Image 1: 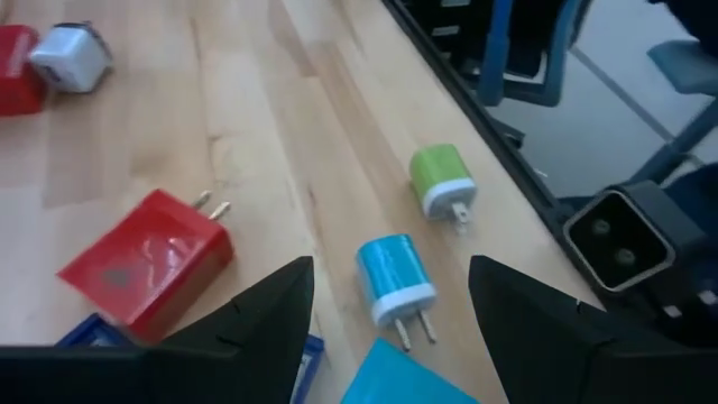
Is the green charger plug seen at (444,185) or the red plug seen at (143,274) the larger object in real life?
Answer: The red plug.
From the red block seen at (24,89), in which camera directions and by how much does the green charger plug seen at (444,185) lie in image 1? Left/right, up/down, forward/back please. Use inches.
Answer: 9.7 inches right, then 2.3 inches down, then 0.7 inches back.
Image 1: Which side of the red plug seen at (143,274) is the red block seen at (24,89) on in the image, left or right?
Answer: Left.
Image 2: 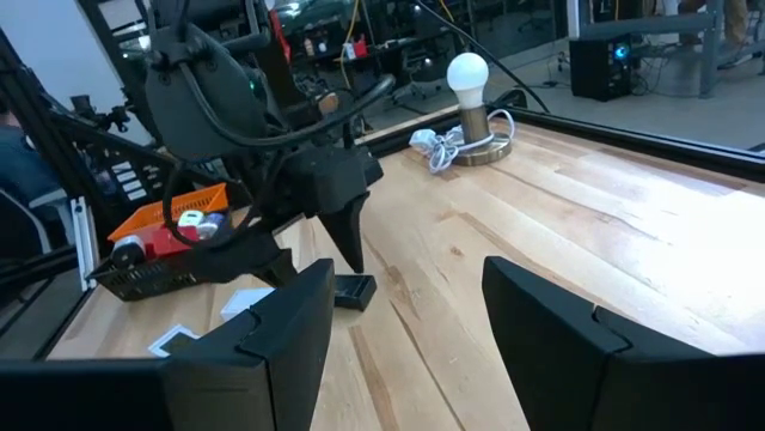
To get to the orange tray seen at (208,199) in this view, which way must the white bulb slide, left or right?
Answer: Left.
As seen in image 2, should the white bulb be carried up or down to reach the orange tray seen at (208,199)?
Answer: Down.
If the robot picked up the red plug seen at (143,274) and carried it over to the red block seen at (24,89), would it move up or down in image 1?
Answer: Up.
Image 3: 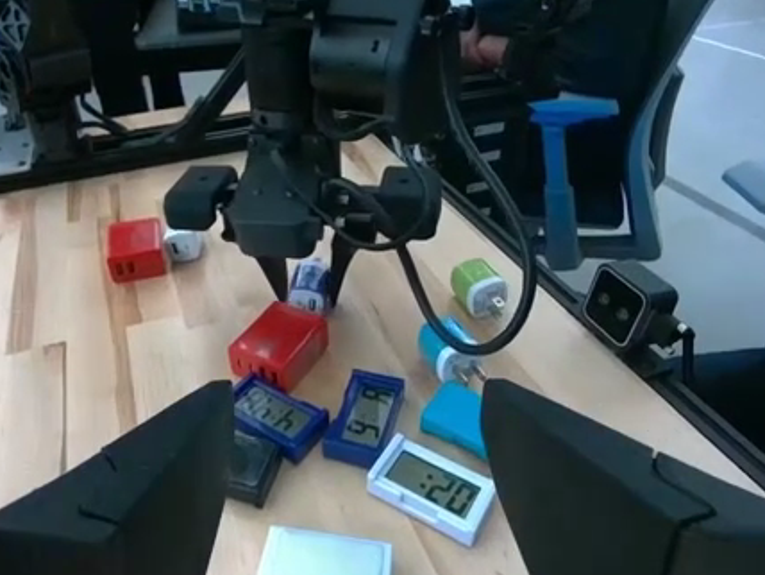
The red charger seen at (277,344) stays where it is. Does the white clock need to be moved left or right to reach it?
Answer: Left.
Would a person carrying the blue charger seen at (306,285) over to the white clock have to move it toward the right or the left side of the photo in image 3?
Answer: Right.
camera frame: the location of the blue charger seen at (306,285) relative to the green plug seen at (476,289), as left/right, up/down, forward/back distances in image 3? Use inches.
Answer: 4.8 inches left, then 0.1 inches up, then 1.0 inches forward.
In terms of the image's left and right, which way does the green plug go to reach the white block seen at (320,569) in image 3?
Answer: Left.
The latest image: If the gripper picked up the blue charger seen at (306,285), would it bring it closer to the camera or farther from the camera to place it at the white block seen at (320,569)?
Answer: Closer.
